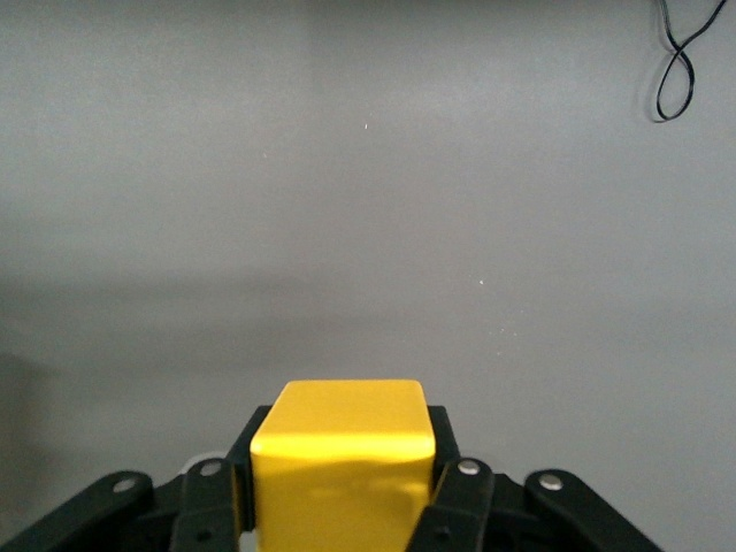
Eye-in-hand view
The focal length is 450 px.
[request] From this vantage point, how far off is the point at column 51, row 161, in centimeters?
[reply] 51.6 cm
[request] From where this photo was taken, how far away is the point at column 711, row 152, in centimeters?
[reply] 50.7 cm
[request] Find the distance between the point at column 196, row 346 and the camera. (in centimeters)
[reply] 57.7 cm
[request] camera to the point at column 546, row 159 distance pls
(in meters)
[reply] 0.510 m
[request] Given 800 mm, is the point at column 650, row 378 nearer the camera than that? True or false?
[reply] true
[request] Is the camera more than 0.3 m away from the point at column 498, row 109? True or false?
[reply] true
